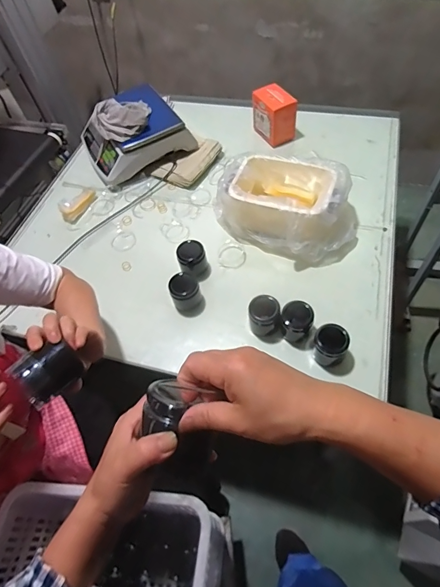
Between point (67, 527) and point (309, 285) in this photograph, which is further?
point (309, 285)

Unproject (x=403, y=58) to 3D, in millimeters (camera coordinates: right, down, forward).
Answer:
(724, -928, 1434)

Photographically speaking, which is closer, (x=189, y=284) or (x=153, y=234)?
(x=189, y=284)

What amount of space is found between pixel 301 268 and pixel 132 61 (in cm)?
145.7

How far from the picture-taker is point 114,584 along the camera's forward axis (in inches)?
36.80

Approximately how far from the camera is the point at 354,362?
774 mm

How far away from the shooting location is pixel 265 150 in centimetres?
116.2

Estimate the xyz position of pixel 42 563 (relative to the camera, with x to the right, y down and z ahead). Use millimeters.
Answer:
(-142, 216, 316)

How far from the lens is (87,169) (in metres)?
1.220

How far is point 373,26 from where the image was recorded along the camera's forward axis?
1.392m

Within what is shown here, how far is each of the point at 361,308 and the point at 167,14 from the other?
1.512 metres

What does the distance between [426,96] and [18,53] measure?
4.987ft

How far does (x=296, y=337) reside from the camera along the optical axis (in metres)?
0.811

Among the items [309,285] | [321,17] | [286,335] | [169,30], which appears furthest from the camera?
[169,30]

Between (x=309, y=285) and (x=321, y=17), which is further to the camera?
(x=321, y=17)

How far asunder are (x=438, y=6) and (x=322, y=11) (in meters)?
0.401

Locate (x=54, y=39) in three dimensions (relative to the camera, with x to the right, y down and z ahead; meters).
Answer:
(-0.802, -1.237, 1.794)

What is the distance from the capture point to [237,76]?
1.650 metres

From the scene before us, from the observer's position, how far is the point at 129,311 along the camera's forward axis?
2.993 ft

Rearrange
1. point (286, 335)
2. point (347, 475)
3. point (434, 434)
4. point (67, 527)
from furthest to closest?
point (347, 475)
point (286, 335)
point (67, 527)
point (434, 434)

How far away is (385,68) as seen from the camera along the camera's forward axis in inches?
58.49

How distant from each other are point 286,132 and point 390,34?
0.733 meters

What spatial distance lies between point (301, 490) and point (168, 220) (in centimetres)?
91.8
